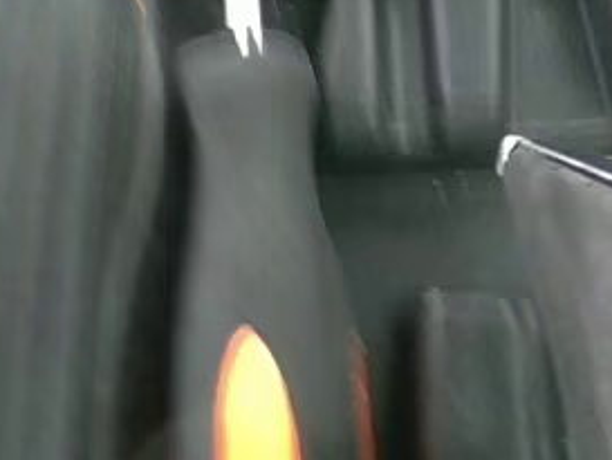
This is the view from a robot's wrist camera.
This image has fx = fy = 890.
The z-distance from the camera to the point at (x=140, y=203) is five inches.
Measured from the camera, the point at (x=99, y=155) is five inches away.
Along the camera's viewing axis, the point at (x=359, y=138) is five inches out.
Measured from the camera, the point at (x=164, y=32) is five inches away.
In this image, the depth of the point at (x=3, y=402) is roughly four inches.
